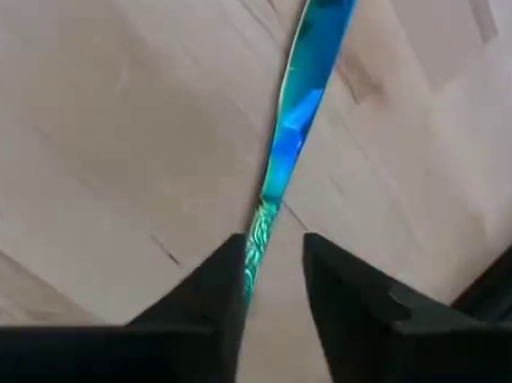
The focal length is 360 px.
Along the approach vector, what's the offset from the TCP to the iridescent blue knife located at 297,114?
(a) 4 centimeters (b) 8 centimeters (c) 2 centimeters (d) 5 centimeters
(d)
In tool terms, how much left/right and up/down until the tool tip points at the iridescent blue knife located at 297,114?
(a) 1 centimeter to the right, 3 centimeters up (b) 1 centimeter to the right, 3 centimeters down
(a)
